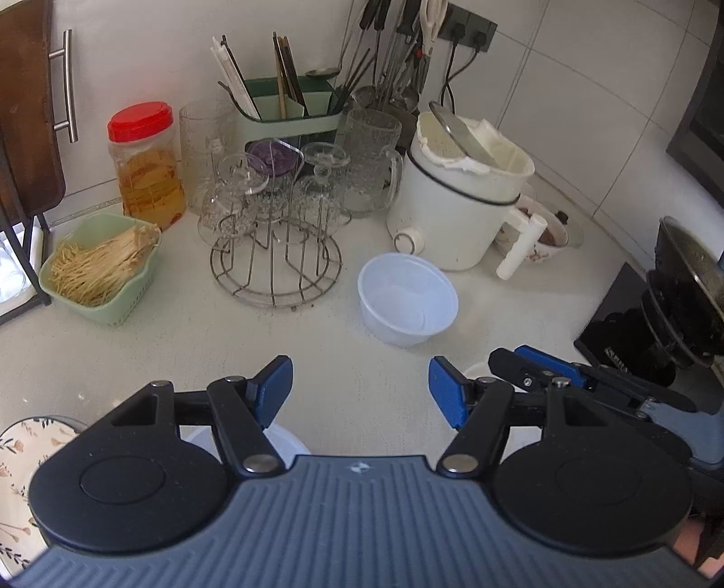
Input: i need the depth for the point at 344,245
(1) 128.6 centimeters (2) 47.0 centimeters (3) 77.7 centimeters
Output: (2) 47.0 centimeters
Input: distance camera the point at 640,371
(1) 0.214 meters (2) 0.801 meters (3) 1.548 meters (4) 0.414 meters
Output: (4) 0.414 meters
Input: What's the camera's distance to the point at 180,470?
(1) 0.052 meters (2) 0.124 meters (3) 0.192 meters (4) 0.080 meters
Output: (1) 0.052 meters
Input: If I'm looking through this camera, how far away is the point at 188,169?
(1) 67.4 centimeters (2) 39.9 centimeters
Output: (2) 39.9 centimeters
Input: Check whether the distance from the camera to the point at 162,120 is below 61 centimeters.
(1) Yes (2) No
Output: (1) Yes
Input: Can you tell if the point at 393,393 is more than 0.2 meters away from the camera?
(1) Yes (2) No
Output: (1) Yes
